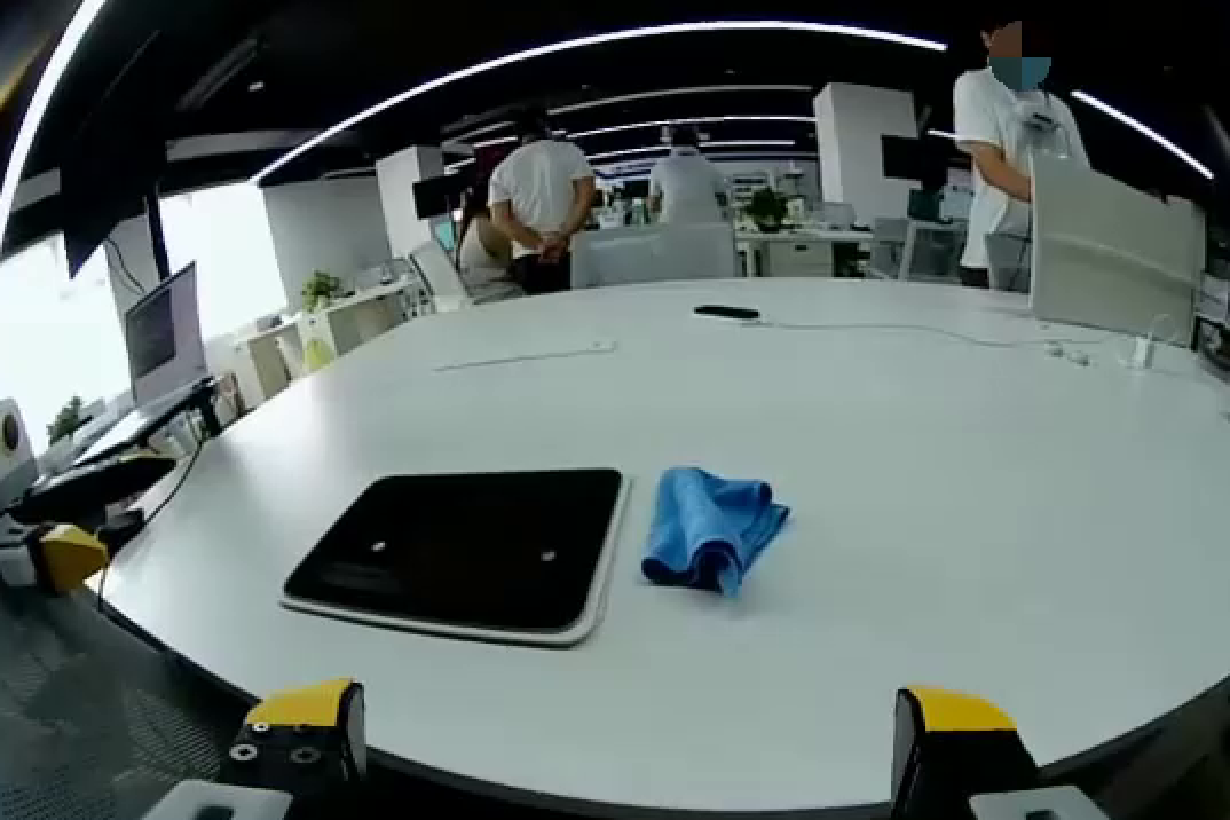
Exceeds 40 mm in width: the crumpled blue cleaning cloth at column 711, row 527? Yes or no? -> yes
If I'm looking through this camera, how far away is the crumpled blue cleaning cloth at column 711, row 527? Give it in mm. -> ~232 mm
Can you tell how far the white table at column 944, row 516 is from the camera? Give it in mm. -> ~249 mm
